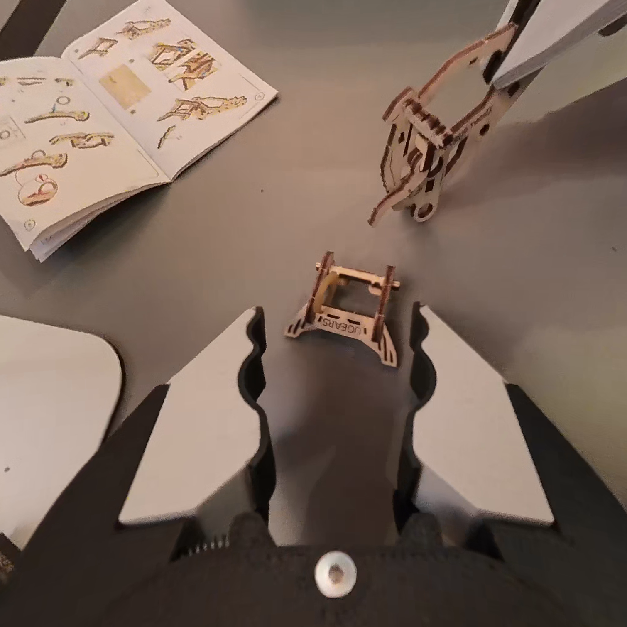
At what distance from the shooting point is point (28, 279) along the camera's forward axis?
8.60 inches

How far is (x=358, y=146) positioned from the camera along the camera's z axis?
0.670 feet

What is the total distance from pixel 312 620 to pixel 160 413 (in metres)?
0.057

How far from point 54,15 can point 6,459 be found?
34.4 cm

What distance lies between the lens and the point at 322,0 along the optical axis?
0.838 ft

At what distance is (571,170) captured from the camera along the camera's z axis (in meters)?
0.171

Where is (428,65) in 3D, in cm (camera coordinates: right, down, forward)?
(7.3, -15.0, 21.5)

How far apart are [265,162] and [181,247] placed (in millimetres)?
72

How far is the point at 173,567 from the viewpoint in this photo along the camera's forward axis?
4.8 centimetres

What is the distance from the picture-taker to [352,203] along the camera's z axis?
7.53 inches

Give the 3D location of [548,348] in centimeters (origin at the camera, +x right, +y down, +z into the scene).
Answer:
(10.7, 1.7, 14.2)

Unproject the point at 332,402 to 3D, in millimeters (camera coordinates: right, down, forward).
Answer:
(10, 43, 155)

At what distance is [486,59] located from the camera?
0.128 m

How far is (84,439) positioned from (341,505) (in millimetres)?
130

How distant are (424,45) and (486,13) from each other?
44 mm

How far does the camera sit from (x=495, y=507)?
5.6 centimetres

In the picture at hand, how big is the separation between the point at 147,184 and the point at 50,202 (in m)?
0.051

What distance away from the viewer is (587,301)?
0.146 metres
